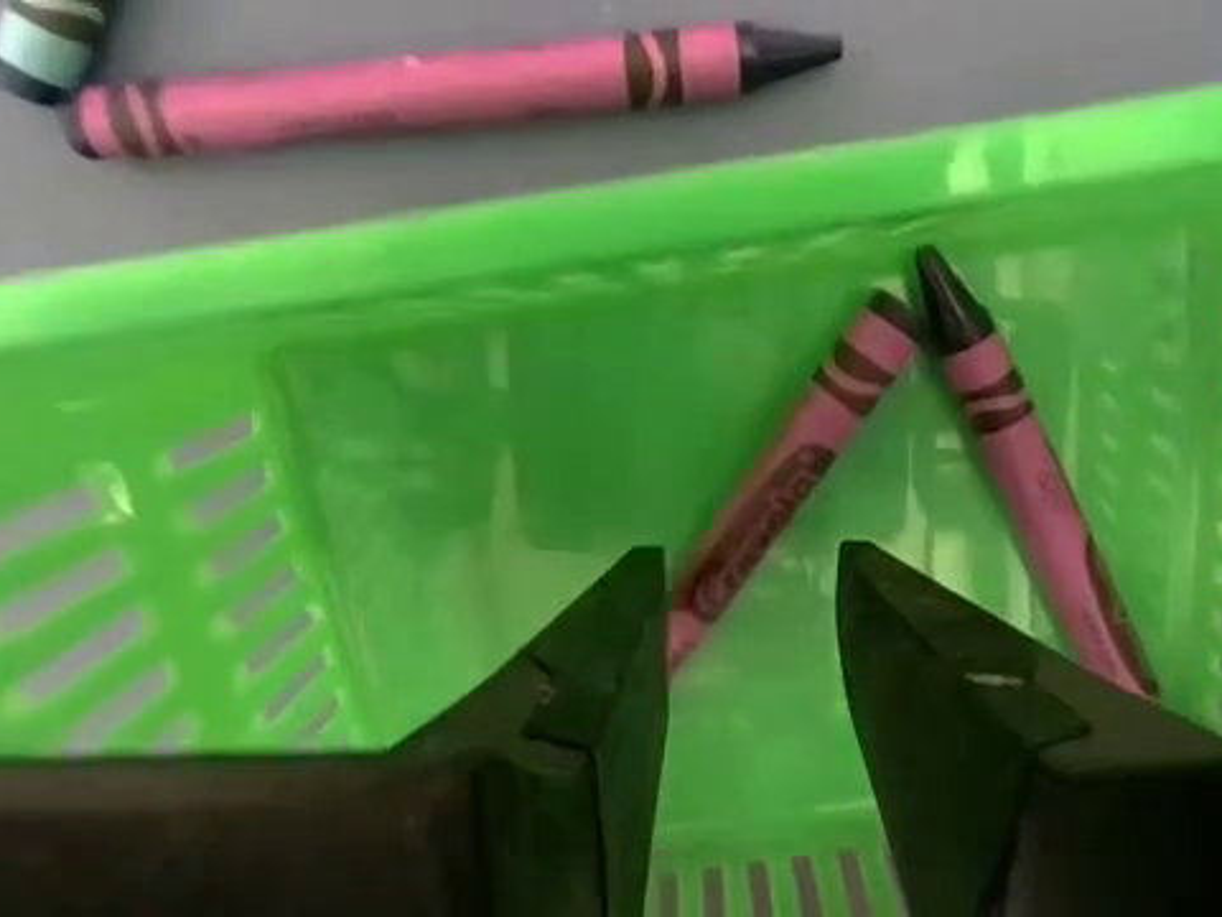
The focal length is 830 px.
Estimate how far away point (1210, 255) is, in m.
0.10
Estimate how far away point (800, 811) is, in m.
0.13
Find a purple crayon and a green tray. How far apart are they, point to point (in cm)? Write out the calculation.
Purple crayon: at (663, 67), depth ≈ 9.4 cm
Green tray: at (255, 469), depth ≈ 10.6 cm
Difference across the image ≈ 7.0 cm
Depth difference = 10.6 − 9.4 = 1.2 cm
Distance = √(difference across the image² + depth difference²) = √(7.0² + 1.2²) = 7.1 cm
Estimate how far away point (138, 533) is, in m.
0.09
